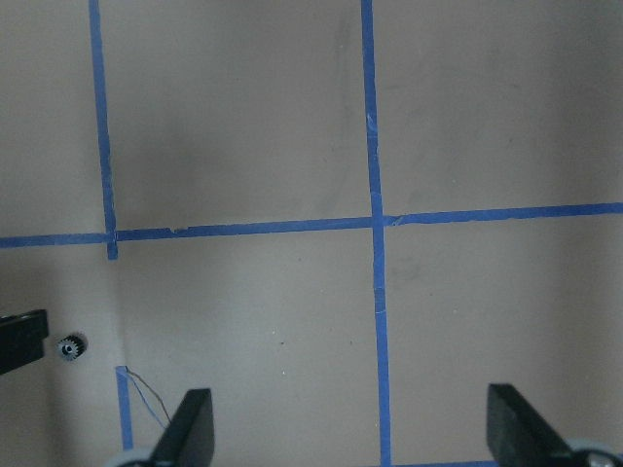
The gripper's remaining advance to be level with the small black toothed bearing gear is 25.9 cm.
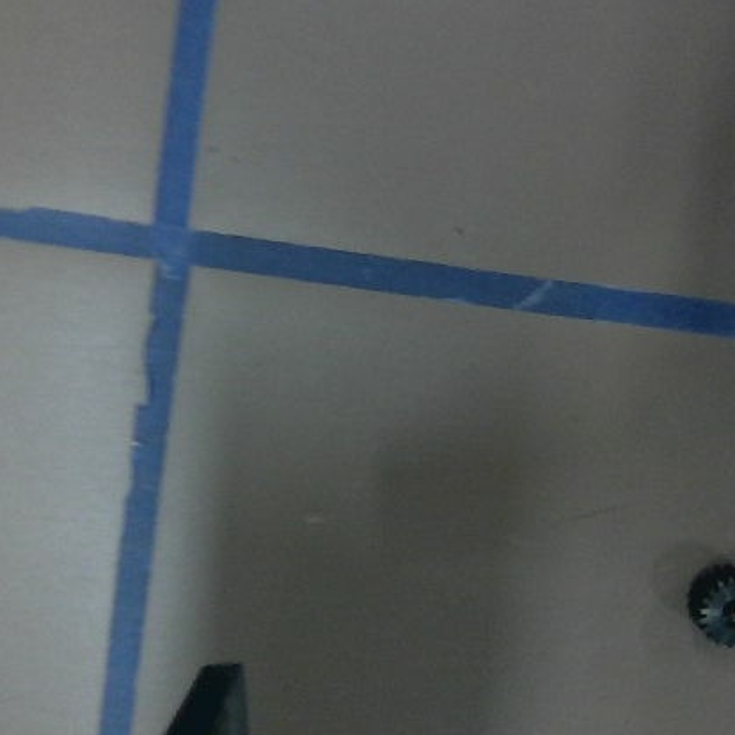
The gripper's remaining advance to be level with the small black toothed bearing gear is 7.1 cm.
